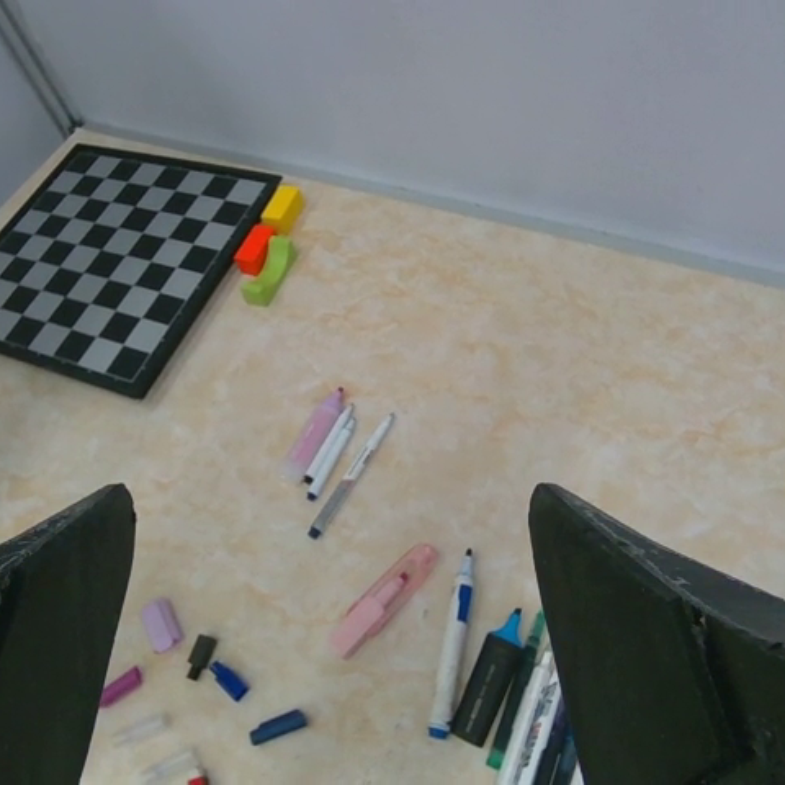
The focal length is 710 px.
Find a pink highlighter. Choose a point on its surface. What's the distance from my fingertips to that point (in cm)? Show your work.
Where the fingertips would meet: pixel (333, 495), depth ≈ 14.9 cm
Pink highlighter: pixel (393, 589), depth ≈ 54.5 cm
Forward = object depth − fingertip depth = 54.5 − 14.9 = 39.6 cm
Right of the fingertips ≈ 3.6 cm
Down from the fingertips ≈ 12.7 cm
Straight-line distance = √(forward² + right² + down²) = √(39.6² + 3.6² + 12.7²) = 41.7 cm
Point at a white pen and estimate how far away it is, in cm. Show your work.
Location: (460, 604)
Edges: (437, 738), (469, 548)
Size in the image = √((469 − 437)² + (738 − 548)²) = 193 px
Actual size ≈ 13.8 cm
Depth = focal length × actual size / size in the image = 710 × 13.8 / 193 = 50.8 cm
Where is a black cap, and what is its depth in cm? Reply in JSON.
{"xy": [205, 645], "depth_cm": 54.8}
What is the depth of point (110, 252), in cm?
79.7
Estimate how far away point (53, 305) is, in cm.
77.1
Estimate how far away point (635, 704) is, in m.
0.095
